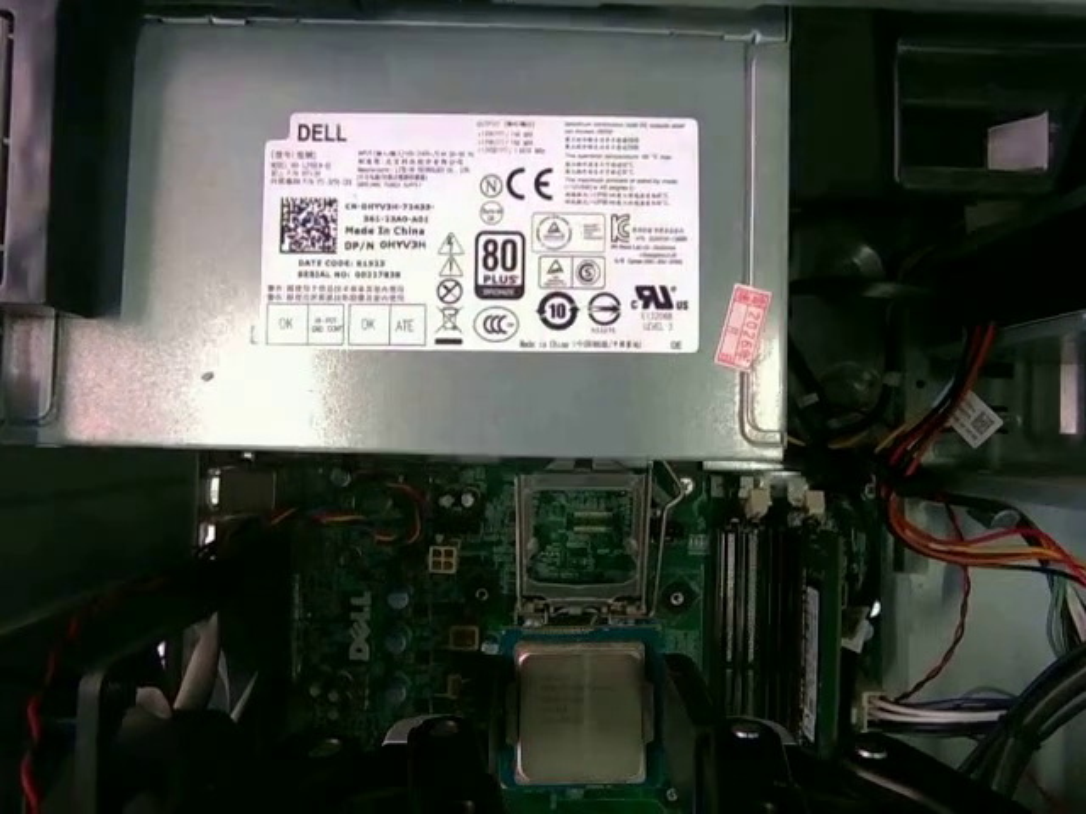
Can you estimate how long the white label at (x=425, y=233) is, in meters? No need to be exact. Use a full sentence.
Physically, the white label at (x=425, y=233) is about 0.08m in length.

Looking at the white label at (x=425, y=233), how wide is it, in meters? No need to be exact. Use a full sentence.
A gripper closing on the white label at (x=425, y=233) needs an opening of about 0.04m.

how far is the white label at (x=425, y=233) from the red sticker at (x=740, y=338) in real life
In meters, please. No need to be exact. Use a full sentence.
From the red sticker at (x=740, y=338) to the white label at (x=425, y=233) it is 0.06m.

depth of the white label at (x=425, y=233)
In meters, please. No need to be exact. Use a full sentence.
Seen from the camera, the white label at (x=425, y=233) lies at a depth of 0.12m.

